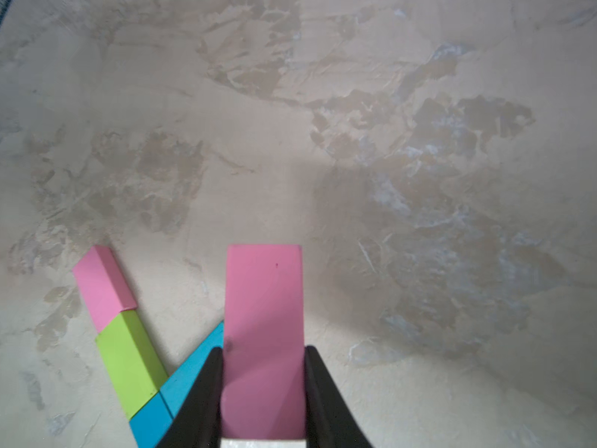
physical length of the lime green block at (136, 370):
59 millimetres
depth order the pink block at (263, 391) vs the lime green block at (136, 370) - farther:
The lime green block
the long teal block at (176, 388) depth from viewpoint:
162 millimetres
